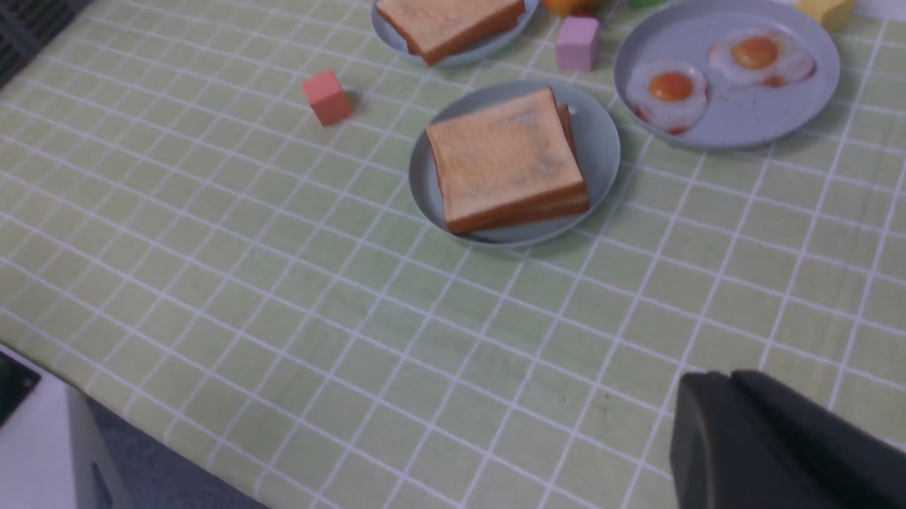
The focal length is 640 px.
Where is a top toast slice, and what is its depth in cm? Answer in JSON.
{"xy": [505, 160], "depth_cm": 54.7}
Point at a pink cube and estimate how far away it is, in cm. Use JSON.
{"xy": [580, 30], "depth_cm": 63.5}
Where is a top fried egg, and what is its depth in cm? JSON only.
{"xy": [756, 57], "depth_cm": 60.7}
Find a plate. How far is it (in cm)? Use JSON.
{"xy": [596, 136], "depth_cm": 59.6}
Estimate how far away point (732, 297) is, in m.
0.498
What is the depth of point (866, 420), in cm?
43.6
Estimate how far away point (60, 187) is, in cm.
68.9
